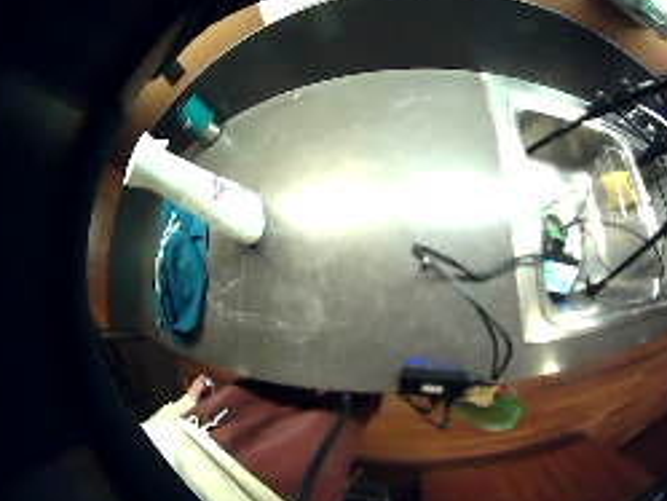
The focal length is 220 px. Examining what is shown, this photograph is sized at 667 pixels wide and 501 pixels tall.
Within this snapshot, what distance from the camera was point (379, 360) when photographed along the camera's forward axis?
26.6 cm

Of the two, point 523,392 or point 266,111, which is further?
point 523,392

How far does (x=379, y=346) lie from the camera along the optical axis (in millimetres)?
269

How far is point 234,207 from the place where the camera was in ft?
1.019

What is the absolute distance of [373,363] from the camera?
0.269m

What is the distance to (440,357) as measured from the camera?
0.769ft

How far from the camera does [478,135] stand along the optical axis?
25.6 centimetres

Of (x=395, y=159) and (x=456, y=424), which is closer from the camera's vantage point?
(x=395, y=159)

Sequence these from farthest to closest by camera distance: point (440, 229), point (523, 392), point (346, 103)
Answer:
point (523, 392) → point (346, 103) → point (440, 229)

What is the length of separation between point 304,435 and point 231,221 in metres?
0.464

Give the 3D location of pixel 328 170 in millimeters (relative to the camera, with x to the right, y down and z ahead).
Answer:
(-15, -126, 341)

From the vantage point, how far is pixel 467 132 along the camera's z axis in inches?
10.36

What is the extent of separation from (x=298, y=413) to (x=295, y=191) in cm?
53.2

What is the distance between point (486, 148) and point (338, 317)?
12.98 inches

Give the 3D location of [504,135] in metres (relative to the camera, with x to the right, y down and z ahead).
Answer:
(0.233, -0.182, 0.224)

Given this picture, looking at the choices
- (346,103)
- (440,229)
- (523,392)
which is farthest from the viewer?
(523,392)

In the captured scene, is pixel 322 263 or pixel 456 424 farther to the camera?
pixel 456 424

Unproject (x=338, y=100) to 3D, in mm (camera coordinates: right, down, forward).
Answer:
(-15, -284, 366)

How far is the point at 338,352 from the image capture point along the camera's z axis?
0.952 ft

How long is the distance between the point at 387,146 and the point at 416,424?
4.733 feet

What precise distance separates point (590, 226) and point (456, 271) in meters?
0.327

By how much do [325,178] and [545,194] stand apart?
0.401m

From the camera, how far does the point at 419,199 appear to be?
276 mm
